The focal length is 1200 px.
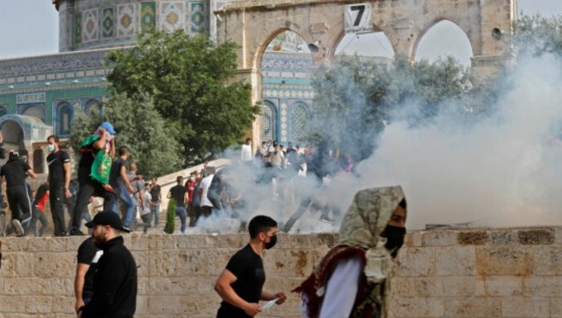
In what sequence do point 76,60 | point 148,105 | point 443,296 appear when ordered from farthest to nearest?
point 76,60
point 148,105
point 443,296

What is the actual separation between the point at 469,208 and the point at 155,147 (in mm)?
19620

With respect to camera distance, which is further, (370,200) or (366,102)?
(366,102)

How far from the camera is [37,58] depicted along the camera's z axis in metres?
45.4

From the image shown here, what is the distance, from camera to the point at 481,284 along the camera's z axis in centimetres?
967

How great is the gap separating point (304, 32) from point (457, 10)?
4.48 meters

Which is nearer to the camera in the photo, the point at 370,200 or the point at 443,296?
the point at 370,200

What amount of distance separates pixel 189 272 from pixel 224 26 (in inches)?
981

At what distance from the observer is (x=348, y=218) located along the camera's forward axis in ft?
13.7

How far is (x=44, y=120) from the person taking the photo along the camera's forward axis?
4535 centimetres

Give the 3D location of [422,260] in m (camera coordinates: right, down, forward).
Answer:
(1.15, 0.83, 9.84)

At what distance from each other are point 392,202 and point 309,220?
36.2 feet

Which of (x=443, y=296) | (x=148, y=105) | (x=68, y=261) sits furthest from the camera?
(x=148, y=105)

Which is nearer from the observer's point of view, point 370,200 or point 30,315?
point 370,200

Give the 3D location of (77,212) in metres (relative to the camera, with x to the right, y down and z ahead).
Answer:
(-2.03, 0.53, 11.96)

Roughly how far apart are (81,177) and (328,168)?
433 centimetres

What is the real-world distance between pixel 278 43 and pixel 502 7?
539 inches

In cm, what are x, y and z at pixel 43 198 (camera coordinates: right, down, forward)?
(-319, 53, 1610)

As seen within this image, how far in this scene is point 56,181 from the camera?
13.0m

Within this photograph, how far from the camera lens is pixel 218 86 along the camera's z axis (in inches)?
1305

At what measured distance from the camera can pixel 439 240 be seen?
32.2 ft

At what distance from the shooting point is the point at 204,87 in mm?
32895

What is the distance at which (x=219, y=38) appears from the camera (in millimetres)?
35586
